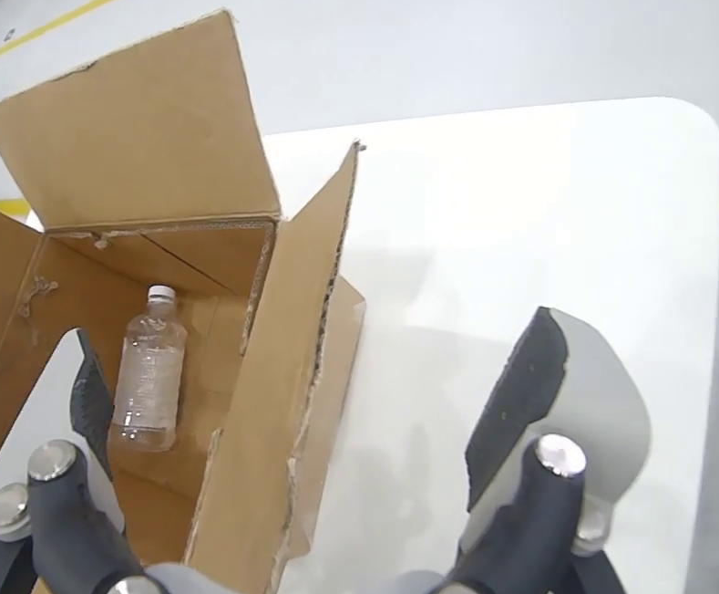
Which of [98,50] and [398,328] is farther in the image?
[98,50]

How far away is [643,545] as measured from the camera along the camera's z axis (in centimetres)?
28.7

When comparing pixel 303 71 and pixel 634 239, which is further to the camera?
pixel 303 71

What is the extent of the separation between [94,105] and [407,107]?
1131 mm

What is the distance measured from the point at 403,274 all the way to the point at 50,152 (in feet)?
1.08

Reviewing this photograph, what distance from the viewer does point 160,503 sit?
1.286 feet

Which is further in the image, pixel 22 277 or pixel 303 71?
pixel 303 71

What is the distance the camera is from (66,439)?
3.11 inches

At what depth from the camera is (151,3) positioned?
7.140 ft

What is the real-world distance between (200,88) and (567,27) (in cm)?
127.1

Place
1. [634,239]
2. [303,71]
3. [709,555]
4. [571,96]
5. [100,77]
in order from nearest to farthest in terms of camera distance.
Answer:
[100,77] → [634,239] → [709,555] → [571,96] → [303,71]

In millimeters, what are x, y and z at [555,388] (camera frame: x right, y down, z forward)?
(37, 17, 86)

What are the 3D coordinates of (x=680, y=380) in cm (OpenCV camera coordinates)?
(21.9, 5.7, 31.2)

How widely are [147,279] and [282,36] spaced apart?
4.920 ft

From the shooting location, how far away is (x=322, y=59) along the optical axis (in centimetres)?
151.6

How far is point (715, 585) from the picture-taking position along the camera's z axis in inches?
27.99

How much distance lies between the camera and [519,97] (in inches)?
46.32

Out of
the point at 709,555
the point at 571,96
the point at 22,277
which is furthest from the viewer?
the point at 571,96

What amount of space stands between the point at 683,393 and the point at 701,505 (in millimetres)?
649

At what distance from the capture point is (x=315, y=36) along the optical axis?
1573mm

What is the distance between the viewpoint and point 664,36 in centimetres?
108.6

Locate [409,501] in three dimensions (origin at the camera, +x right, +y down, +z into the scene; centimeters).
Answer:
(3.9, 16.4, 35.1)

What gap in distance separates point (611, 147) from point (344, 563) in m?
0.41
